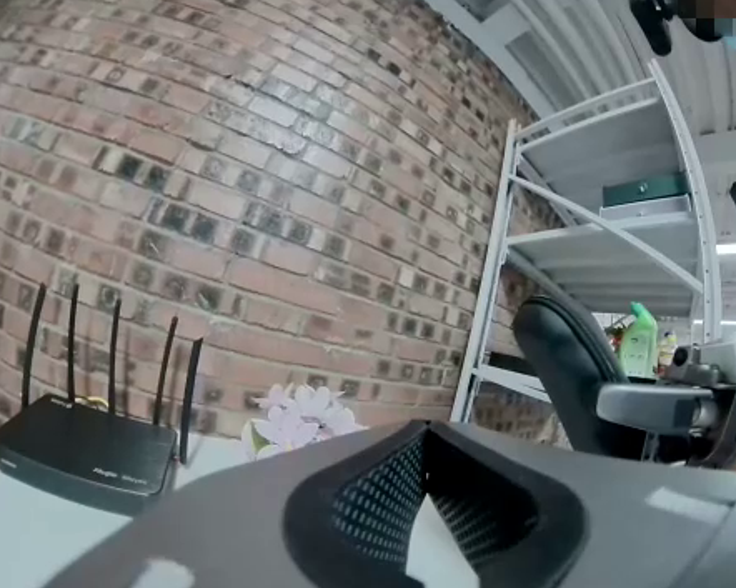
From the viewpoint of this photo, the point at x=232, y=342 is 487 millimetres away.
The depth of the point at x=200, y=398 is 455 millimetres.
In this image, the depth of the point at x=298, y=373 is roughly 538 millimetres.
